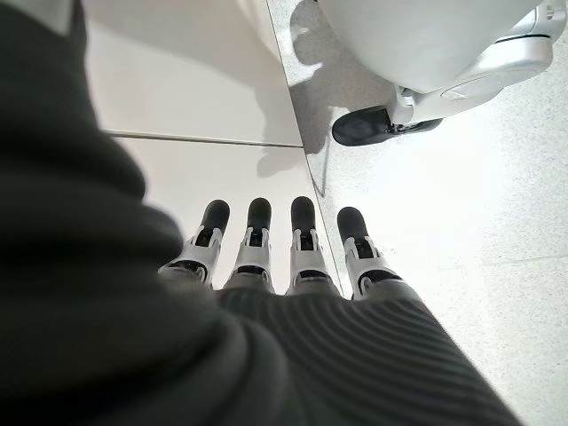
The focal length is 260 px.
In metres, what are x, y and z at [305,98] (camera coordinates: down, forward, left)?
(-0.227, 0.512, -0.087)

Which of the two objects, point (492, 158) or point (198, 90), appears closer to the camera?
point (198, 90)

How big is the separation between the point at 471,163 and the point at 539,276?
215 millimetres

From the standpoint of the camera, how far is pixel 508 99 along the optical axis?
39.3 cm

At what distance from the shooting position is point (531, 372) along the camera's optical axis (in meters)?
0.438

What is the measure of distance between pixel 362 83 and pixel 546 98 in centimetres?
26.8

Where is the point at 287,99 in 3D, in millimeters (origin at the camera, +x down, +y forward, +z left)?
(-185, 422, -42)

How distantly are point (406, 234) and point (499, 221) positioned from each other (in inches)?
5.50

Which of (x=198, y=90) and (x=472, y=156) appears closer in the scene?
(x=198, y=90)

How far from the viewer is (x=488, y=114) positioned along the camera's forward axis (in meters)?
0.410

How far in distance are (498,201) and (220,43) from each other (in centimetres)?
48.4

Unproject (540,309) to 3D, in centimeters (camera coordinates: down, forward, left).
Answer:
(15.8, 42.4, -46.7)

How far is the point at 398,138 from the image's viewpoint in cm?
47.0

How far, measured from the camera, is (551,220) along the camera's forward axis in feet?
1.312

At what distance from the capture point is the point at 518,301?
1.431 feet

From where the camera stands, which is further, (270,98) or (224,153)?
(270,98)

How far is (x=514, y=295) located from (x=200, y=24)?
609mm

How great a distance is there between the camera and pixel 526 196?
1.341 feet

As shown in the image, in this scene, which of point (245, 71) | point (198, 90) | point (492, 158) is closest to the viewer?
point (198, 90)

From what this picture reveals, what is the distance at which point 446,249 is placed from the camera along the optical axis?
47.2 centimetres

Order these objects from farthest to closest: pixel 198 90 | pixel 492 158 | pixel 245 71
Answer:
pixel 492 158 → pixel 245 71 → pixel 198 90

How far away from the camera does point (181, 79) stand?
0.195 m

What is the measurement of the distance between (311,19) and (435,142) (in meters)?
0.314
